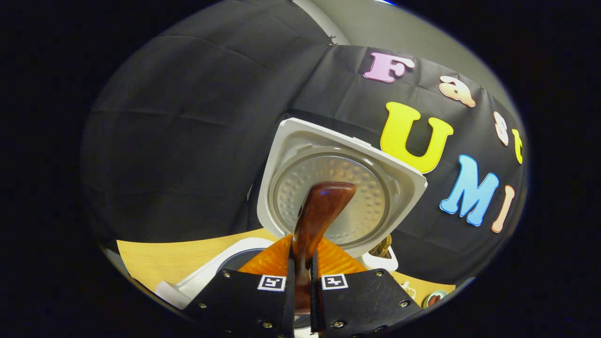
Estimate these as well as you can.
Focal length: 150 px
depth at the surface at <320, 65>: 750 millimetres
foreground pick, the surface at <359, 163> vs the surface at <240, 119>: The surface at <359, 163>
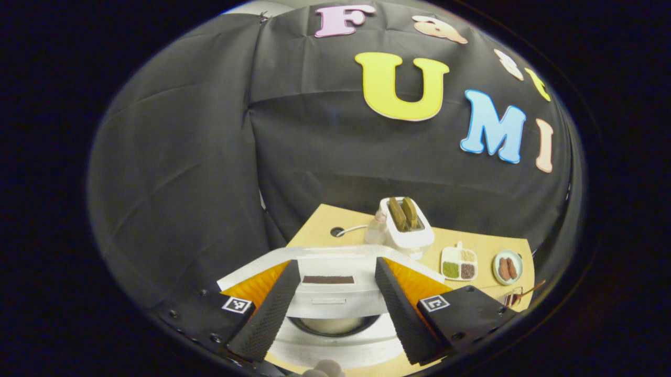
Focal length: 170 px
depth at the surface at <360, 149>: 510 millimetres
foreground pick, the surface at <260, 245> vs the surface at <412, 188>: The surface at <412, 188>
